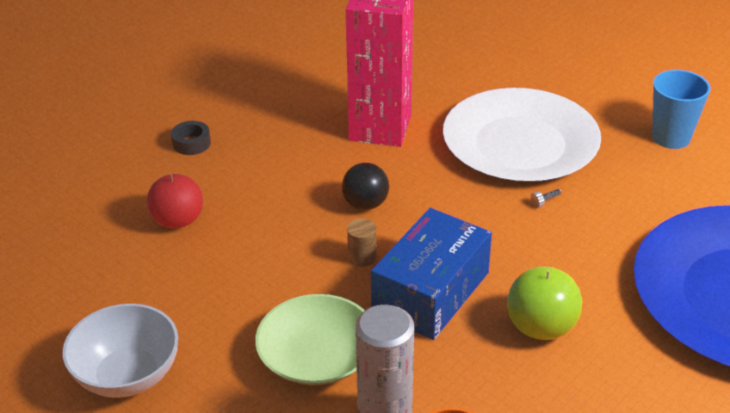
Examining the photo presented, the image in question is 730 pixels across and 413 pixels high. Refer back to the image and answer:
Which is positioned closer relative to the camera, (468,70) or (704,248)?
(704,248)

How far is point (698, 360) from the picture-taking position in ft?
3.760

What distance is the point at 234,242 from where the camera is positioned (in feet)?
4.249

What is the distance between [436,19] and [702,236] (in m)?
0.578

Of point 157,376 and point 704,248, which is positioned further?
point 704,248

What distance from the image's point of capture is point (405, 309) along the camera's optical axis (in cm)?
116.8

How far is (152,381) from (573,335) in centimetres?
43.6

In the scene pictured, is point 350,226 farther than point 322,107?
No

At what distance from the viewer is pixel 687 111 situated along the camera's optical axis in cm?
137.4

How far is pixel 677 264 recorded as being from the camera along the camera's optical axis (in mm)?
1245

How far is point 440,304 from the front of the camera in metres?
1.150

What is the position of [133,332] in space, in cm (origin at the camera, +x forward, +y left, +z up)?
(116.5, 24.1, -13.2)

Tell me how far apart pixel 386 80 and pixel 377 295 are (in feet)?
1.024

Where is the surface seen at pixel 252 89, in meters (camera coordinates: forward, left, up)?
(1.536, 0.154, 0.160)

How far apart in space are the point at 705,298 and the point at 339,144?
49.6cm

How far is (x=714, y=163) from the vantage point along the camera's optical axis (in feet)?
4.582

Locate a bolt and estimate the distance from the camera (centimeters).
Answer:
(541,198), 132.4 centimeters

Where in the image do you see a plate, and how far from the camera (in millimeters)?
(522, 134), 1442 millimeters

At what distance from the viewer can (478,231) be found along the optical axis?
1209 millimetres
